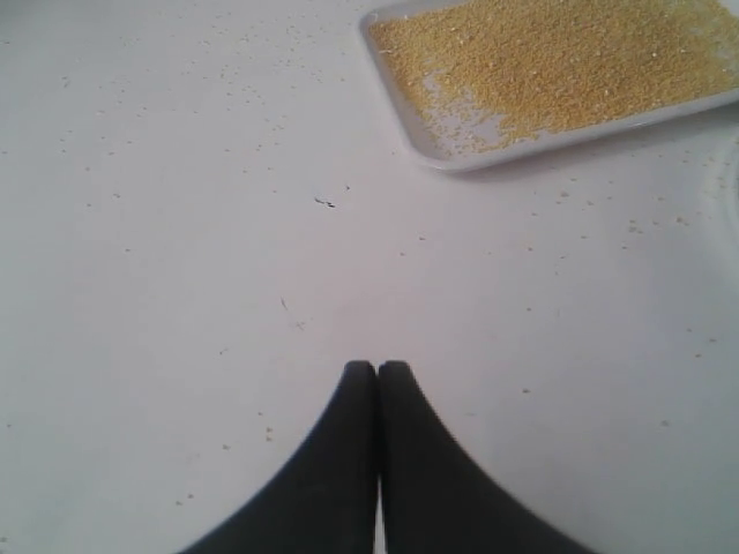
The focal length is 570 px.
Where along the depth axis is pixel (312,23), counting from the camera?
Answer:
44.8 cm
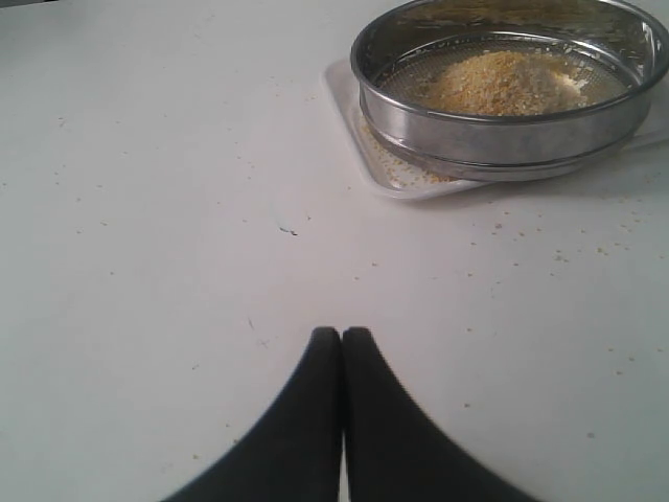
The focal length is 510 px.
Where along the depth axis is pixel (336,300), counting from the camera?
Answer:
28.0 cm
